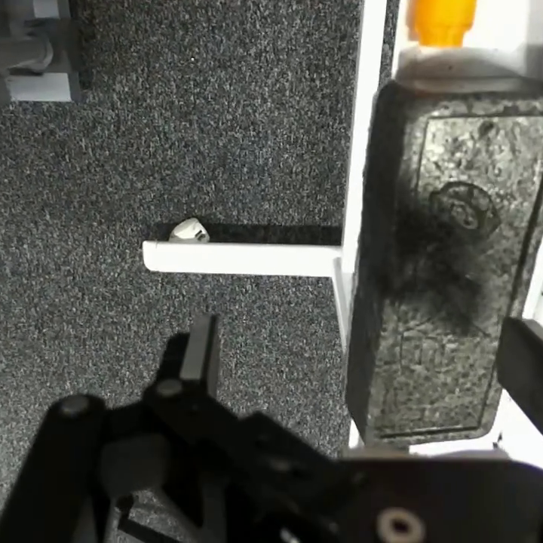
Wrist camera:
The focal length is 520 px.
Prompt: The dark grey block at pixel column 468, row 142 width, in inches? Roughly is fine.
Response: 2in

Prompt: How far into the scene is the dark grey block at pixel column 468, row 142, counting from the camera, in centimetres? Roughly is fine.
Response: 14cm

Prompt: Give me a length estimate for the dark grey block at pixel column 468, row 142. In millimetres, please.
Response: 125mm

